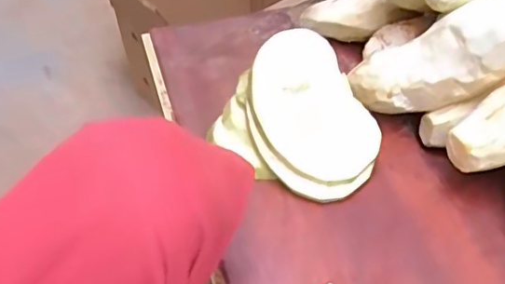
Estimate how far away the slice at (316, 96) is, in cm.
48.1
